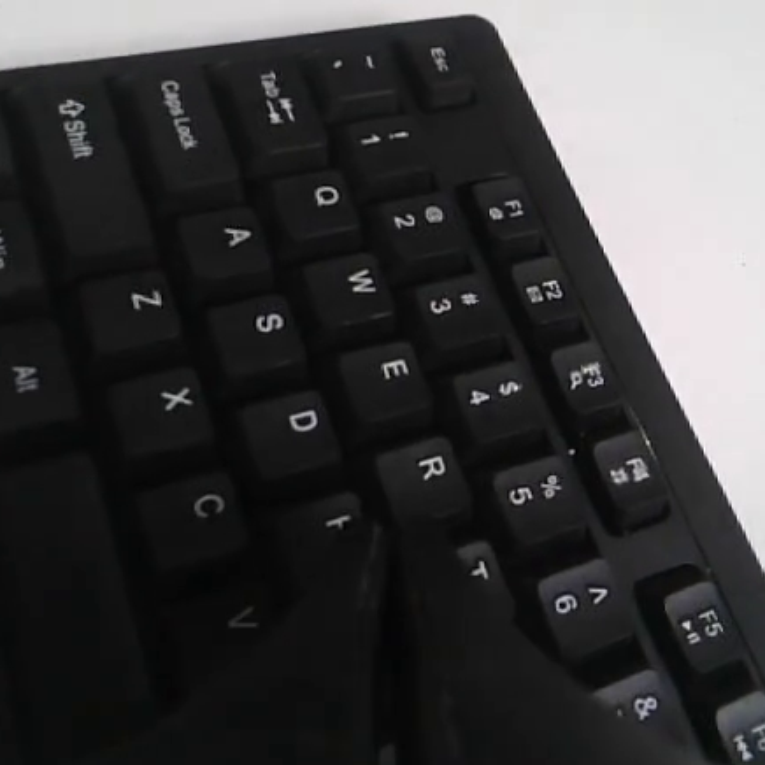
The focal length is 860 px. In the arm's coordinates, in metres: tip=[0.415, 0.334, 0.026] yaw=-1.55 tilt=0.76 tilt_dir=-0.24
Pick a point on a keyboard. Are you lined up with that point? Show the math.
Keyboard: pixel (183, 314)
Spot straight below the gripper: (360, 638)
Gap right in the picture ≈ -0.032 m
Gap up in the picture ≈ 0.055 m
Picture right, in the arm's axes = (cos(yaw), sin(yaw)) = (cos(-1.55), sin(-1.55)) = (0.021, -1.000)
Picture up, in the arm's axes = (-sin(yaw), cos(yaw)) = (1.000, 0.021)
Move = gap right × picture right + gap up × picture up = -0.032 × (0.021, -1.000) + 0.055 × (1.000, 0.021) = (0.054, 0.033) m
New position = tip + move = (0.415, 0.334) + (0.054, 0.033) = (0.469, 0.367) m
Length of the move = √(0.054² + 0.033²) = 0.063 m
Lined up (within 0.02 m)? 0.063 ≥ 0.02, so no
